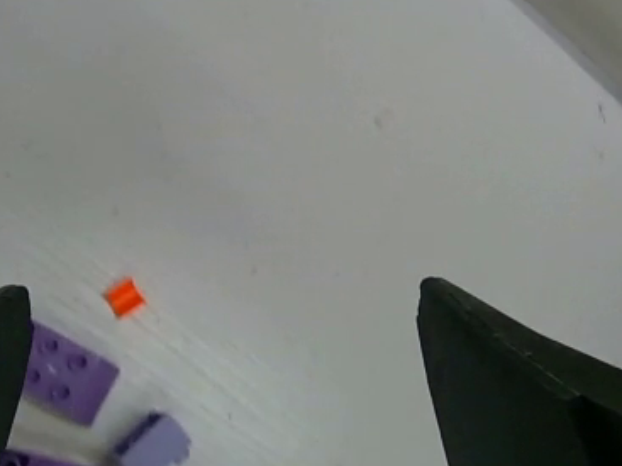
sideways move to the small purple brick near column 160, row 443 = 3.6 centimetres left.
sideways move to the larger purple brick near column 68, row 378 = 8.0 centimetres left.
